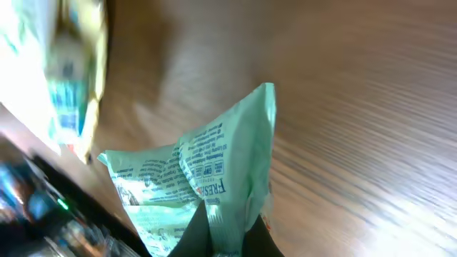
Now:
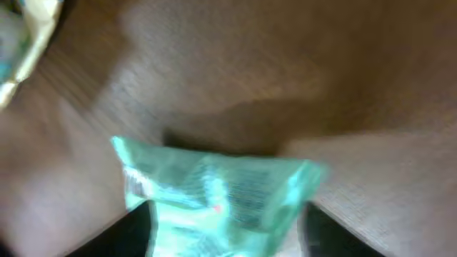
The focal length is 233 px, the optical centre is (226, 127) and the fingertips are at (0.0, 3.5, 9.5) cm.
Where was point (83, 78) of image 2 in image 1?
[144, 76]
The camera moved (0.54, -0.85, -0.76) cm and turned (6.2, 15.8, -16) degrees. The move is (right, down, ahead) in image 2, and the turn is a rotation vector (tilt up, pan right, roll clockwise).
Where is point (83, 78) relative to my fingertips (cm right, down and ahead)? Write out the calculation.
Same point in image 1: (144, 76)
Lens distortion: small
With the camera's turn undone = (144, 76) rotated by (-6.2, -15.8, 16) degrees = (83, 64)
Parallax in y = 64 - 78 = -14 px
Pixels from centre = 64 - 127 = -63 px
Depth = (focal length * move down - pixels from centre * move ahead) / parallax = (233 * (-0.85) - (-63) * (-0.76)) / (-14) = (-198.05 - 47.88) / (-14) = -245.93 / (-14) = 17.6 cm
Right of the camera = (x - centre x) * depth / focal length = (83 - 226) * 17.6 / 233 = -10.8 cm
Down from the camera = (y - centre y) * depth / focal length = (78 - 127) * 17.6 / 233 = -3.7 cm
From the fingertips = (right, down, depth) - fingertips = (-10.8, -3.7, 17.6) - (0.0, 3.5, 9.5) = (-10.8, -7.2, 8.1) cm
Between the fingers? no
